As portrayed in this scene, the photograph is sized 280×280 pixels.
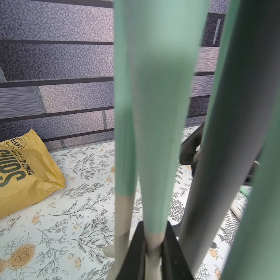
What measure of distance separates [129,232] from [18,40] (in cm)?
49.4

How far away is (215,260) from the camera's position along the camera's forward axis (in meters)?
0.298

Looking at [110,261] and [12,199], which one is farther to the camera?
[12,199]

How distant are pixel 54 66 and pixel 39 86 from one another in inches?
2.74

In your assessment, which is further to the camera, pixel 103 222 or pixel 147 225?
pixel 103 222

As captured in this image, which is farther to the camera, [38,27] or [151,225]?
[38,27]

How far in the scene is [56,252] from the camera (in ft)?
1.038

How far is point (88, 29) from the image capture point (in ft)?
1.385

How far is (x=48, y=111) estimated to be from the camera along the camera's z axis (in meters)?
0.503

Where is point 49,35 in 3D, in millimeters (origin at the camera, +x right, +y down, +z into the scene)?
(-221, -243, 407)

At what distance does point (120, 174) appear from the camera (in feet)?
0.241

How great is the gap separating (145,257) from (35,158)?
1.487 feet

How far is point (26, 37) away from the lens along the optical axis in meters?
0.396

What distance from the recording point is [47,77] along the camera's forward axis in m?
0.454

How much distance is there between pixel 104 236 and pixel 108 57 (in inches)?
17.34

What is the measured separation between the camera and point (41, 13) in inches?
15.02

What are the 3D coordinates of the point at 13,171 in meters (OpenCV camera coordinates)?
(-0.282, 0.066, 0.374)
